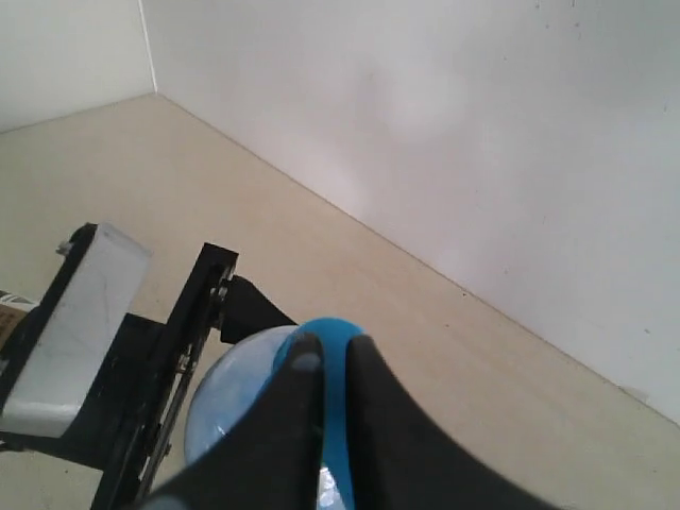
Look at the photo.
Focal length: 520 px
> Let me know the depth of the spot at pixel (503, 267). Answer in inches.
Approx. 19.0 inches
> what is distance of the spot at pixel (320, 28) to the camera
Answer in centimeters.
Approx. 53.4 centimeters
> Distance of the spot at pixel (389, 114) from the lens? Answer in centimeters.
Approx. 51.0 centimeters
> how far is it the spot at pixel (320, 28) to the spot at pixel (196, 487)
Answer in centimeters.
Approx. 52.8 centimeters
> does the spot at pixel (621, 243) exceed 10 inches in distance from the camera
Yes
